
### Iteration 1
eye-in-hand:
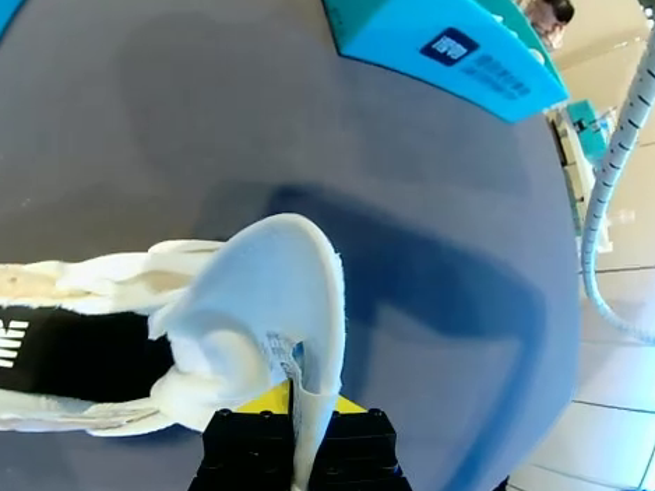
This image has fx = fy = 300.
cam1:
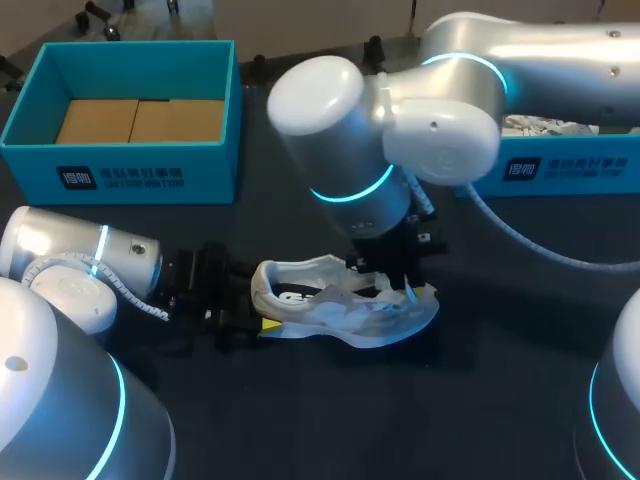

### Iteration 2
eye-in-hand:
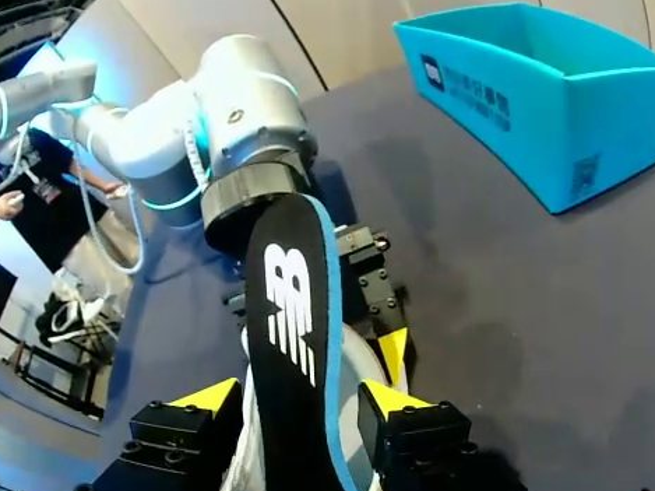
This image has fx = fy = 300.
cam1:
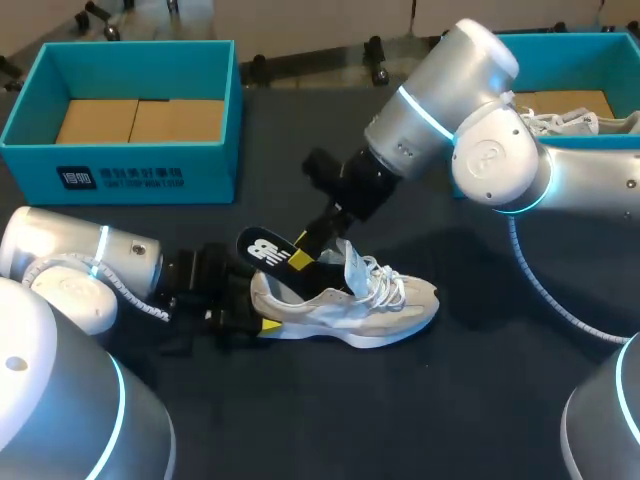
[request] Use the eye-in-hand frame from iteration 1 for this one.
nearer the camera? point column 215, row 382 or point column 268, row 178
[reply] point column 215, row 382
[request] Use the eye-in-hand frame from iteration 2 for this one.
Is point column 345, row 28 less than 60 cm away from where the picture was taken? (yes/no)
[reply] no
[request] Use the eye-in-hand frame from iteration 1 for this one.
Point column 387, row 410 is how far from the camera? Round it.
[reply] about 24 cm
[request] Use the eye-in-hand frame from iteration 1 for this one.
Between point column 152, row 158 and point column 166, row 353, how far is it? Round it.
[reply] about 14 cm
